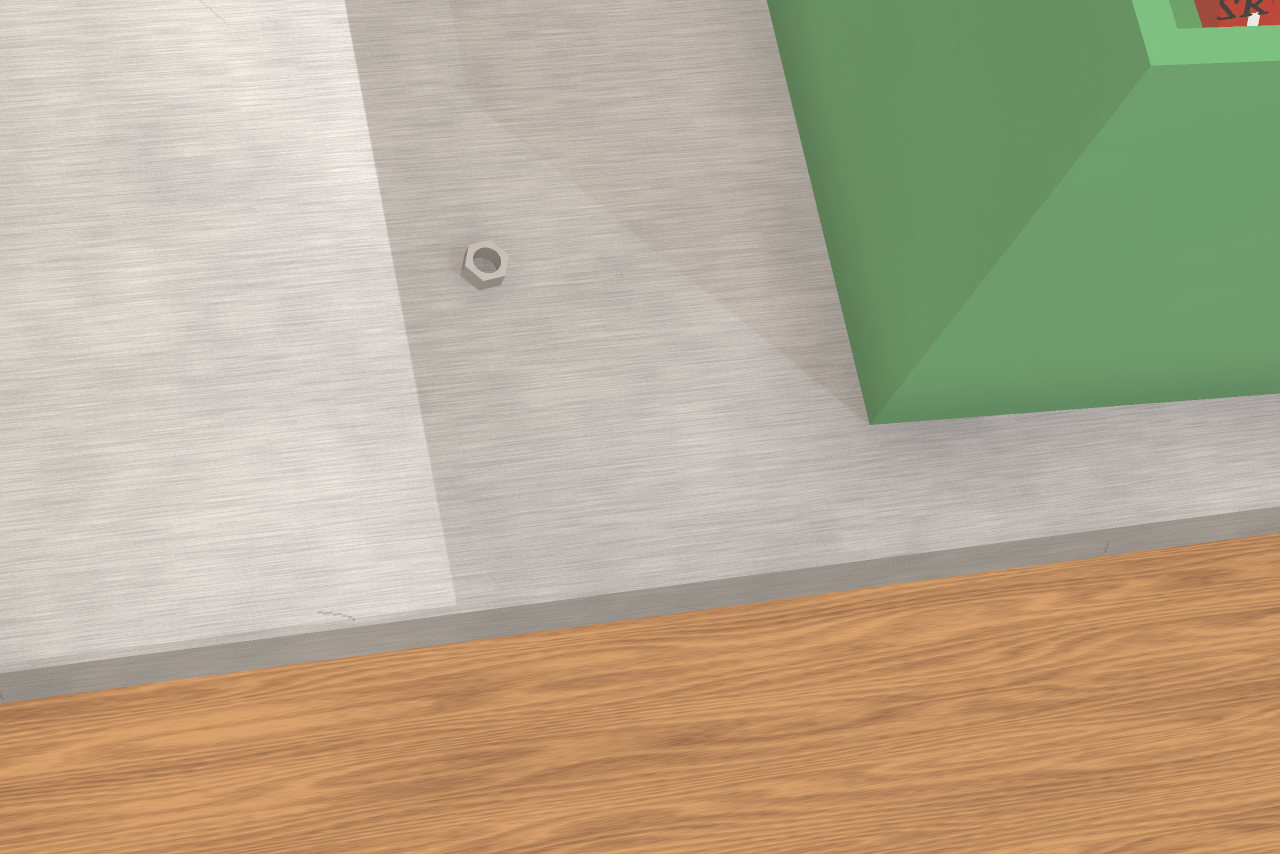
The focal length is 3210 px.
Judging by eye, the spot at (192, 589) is 0.923 m from the camera.
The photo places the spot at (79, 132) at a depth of 0.975 m.
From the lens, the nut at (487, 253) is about 0.992 m away.
